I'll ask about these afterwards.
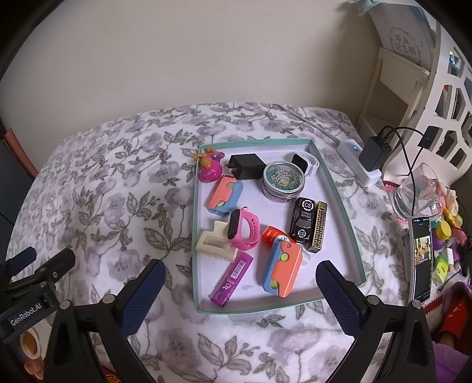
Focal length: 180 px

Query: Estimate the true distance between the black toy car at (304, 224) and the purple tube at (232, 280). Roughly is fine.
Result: Somewhere around 13 cm.
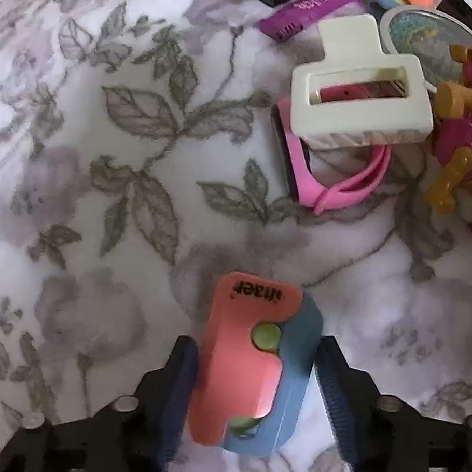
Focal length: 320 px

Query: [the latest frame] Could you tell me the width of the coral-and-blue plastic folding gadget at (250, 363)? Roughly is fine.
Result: 4 cm or so.
